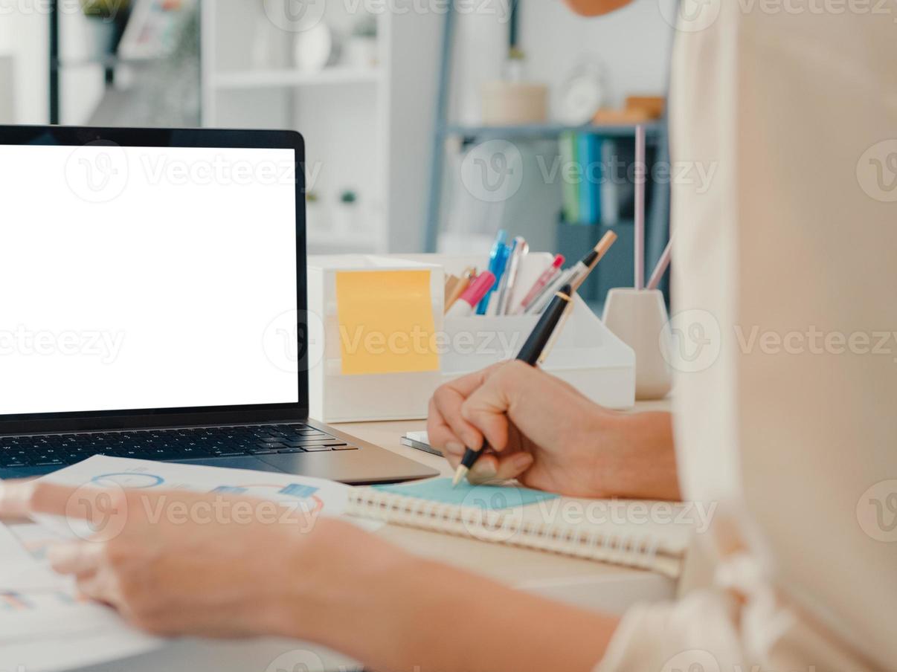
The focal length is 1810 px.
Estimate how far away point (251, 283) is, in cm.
127.6
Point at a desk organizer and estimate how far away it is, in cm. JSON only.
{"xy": [460, 343], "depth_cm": 138.0}
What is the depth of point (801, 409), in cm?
79.4
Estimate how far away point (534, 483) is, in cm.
109.1
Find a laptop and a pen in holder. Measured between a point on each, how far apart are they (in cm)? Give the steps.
Laptop: pixel (98, 303), depth ~ 124.5 cm
Pen in holder: pixel (640, 300), depth ~ 144.2 cm
Difference across the image ~ 41.6 cm
Depth difference = 144.2 - 124.5 = 19.7 cm
Distance = sqrt(difference across the image**2 + depth difference**2) = sqrt(41.6**2 + 19.7**2) = 46.0 cm
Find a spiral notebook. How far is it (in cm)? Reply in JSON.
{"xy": [542, 519], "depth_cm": 100.4}
